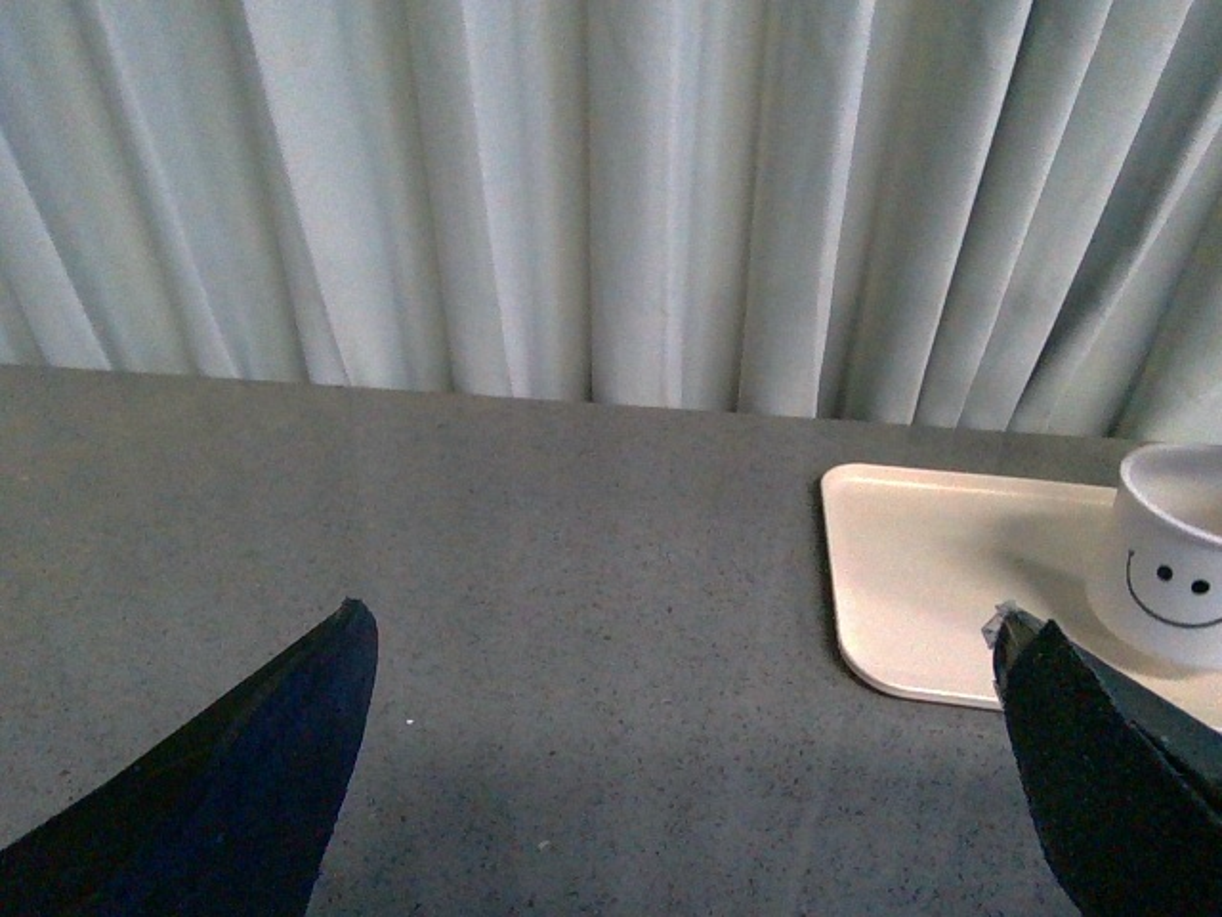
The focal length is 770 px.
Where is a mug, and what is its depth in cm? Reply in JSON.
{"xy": [1156, 577], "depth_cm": 37.1}
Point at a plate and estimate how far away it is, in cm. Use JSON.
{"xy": [927, 545], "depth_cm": 51.7}
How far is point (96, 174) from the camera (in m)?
0.640
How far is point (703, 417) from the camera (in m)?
0.687
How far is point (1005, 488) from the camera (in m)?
0.573
